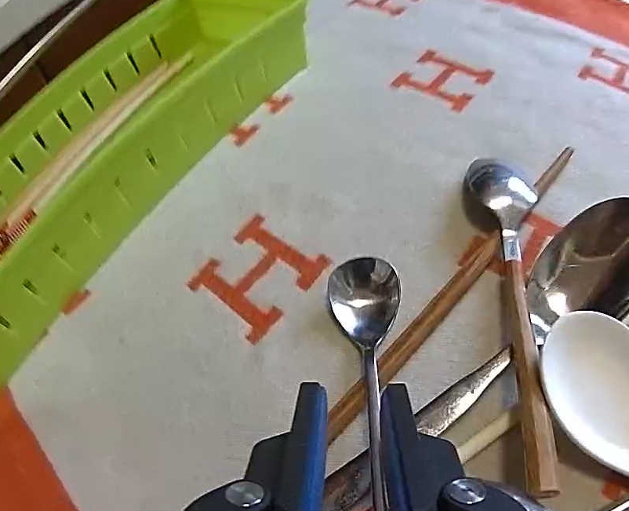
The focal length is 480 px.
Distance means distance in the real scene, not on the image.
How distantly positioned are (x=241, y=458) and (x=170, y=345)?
5.6cm

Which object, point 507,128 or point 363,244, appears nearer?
point 363,244

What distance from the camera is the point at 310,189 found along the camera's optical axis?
218mm

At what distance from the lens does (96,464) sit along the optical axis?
16.1 cm

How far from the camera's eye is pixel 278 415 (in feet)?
0.524

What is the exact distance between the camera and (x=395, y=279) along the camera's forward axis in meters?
0.173

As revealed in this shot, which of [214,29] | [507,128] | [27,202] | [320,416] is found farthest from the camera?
[214,29]

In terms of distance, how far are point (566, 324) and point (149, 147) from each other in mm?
190

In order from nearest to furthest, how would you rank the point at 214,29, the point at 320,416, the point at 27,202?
the point at 320,416 < the point at 27,202 < the point at 214,29

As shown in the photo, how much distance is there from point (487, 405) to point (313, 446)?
0.251ft

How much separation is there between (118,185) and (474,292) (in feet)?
0.530

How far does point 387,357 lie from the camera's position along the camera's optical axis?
0.161 meters

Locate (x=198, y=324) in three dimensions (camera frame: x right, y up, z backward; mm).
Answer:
(-47, -27, -189)

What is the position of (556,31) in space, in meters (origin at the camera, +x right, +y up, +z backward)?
(0.155, 0.150, -0.261)

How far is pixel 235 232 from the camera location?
0.213m

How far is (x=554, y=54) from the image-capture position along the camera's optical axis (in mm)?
247

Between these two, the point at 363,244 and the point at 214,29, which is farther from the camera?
the point at 214,29

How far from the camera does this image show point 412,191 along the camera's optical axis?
0.671ft

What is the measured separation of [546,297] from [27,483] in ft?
0.720

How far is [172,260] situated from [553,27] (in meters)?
0.273

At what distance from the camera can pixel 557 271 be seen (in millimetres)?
153

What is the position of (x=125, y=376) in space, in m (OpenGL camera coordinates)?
(-0.078, -0.048, -0.182)

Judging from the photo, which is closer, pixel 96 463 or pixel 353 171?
pixel 96 463
